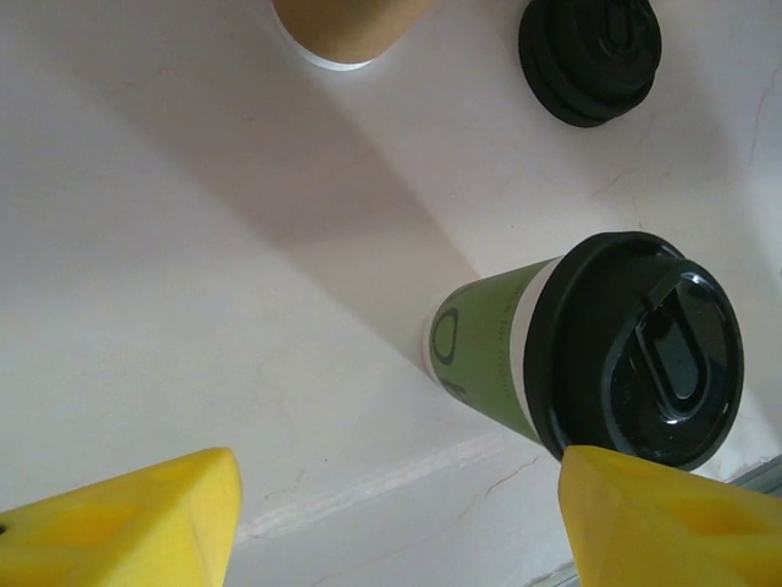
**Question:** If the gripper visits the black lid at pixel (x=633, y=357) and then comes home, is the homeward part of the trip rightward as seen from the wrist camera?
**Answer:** No

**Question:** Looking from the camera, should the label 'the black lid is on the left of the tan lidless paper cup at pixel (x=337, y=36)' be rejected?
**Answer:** Yes

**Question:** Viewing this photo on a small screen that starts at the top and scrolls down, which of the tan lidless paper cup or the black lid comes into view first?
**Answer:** The tan lidless paper cup

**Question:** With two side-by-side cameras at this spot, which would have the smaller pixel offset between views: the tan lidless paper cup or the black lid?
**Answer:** The tan lidless paper cup

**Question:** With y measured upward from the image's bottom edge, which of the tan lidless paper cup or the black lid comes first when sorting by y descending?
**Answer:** The tan lidless paper cup

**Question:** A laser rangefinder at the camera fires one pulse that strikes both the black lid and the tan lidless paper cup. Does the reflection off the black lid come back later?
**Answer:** No

